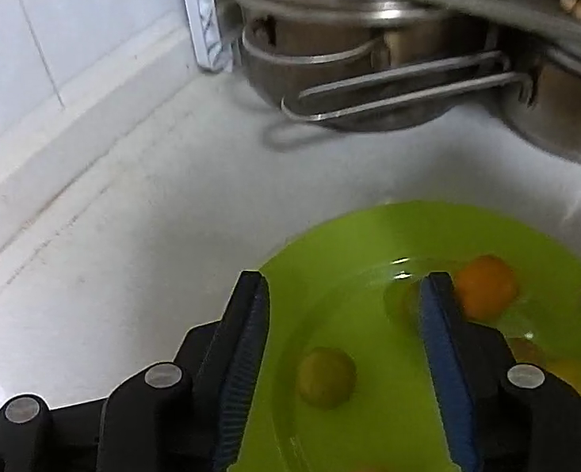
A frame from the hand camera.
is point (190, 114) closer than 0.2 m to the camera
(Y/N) N.
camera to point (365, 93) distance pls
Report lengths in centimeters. 29.6 cm.
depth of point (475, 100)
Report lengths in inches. 14.1 in.
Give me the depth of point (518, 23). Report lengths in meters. 0.213 m.
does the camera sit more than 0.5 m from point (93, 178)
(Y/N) N.
